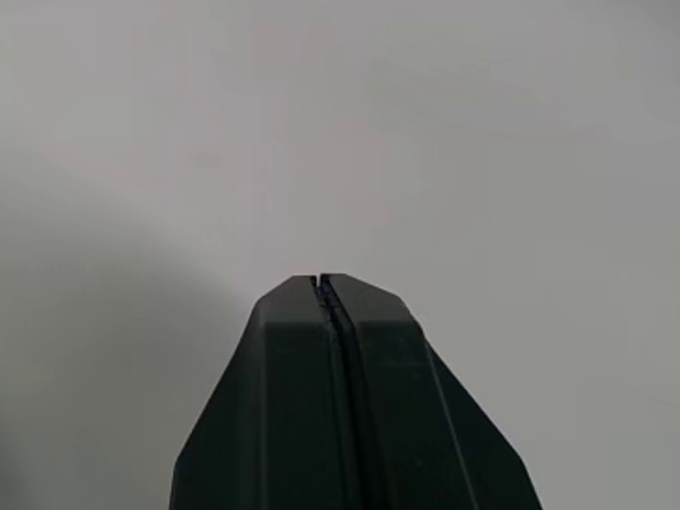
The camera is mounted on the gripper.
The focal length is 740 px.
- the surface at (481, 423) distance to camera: 6.8 cm
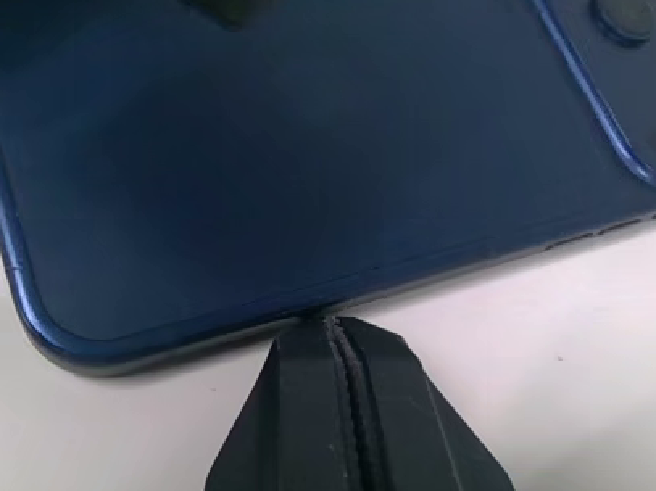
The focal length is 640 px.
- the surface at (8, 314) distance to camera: 8.8 cm
